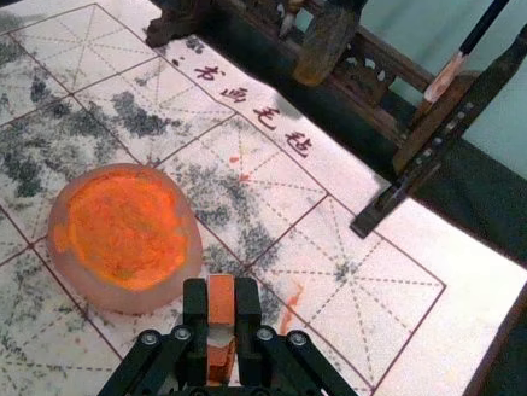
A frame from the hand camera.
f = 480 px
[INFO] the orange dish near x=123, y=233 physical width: 0.088m
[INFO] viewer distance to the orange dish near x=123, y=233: 0.296m
